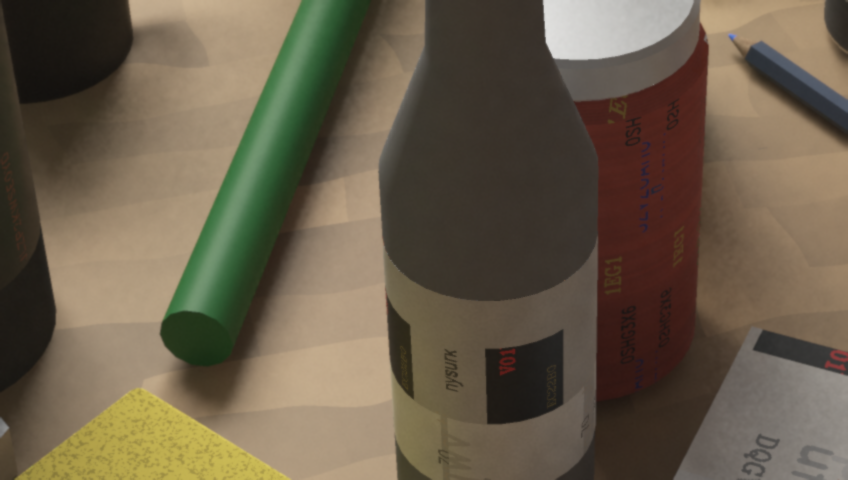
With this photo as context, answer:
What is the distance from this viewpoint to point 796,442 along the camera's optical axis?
72.4 centimetres

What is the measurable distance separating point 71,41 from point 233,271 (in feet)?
0.491

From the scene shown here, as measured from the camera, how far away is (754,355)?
0.753 m

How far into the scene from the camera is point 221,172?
88.2 cm

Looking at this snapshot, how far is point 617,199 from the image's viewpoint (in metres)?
0.723

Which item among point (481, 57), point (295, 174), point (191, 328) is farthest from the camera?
point (295, 174)

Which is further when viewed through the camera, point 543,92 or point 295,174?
point 295,174

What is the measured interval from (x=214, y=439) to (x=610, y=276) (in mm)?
131

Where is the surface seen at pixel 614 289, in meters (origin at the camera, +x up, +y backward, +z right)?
(-0.015, -0.746, 0.059)

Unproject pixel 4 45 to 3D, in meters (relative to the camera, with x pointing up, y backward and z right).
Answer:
(0.060, -0.746, -0.129)

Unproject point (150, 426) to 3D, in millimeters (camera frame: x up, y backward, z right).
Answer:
(-56, -727, -82)

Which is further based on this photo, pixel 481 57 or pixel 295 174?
pixel 295 174

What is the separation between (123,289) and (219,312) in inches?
2.31

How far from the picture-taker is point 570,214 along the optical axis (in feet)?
2.112

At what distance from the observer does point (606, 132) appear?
2.315 feet

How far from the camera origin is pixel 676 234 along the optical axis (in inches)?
29.42

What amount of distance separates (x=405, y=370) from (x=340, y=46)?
0.247m

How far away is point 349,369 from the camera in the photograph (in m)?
0.800

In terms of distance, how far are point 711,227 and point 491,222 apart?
229mm

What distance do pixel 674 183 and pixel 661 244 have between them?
0.86 inches

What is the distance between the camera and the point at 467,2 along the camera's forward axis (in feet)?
1.993

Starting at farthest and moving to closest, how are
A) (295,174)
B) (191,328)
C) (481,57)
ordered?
(295,174) → (191,328) → (481,57)

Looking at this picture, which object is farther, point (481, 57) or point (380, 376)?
point (380, 376)
